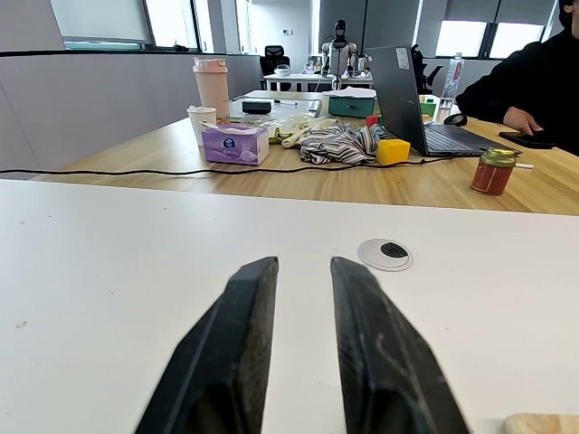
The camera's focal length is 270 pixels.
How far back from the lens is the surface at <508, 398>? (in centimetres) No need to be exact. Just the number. 17
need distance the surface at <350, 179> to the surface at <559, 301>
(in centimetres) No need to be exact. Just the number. 34
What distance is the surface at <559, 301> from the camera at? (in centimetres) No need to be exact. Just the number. 24
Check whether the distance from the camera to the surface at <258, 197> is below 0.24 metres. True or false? false
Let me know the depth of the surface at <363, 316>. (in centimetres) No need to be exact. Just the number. 7
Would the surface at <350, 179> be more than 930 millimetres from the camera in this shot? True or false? false
